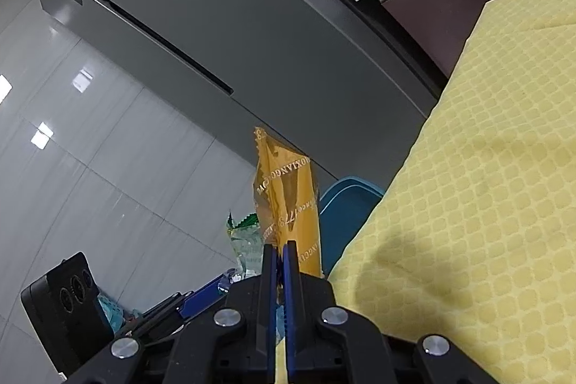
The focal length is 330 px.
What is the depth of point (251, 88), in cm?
90.5
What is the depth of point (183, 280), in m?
1.31
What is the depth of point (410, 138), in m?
0.73
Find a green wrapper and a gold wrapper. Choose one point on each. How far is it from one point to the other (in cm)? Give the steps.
Green wrapper: at (244, 237), depth ≈ 22.8 cm
Gold wrapper: at (289, 210), depth ≈ 13.1 cm
Gap in the image plane ≈ 4.1 cm
Depth gap = 22.8 - 13.1 = 9.7 cm
Straight-line distance = sqrt(gap in the image plane^2 + depth gap^2) = sqrt(4.1^2 + 9.7^2) = 10.5 cm
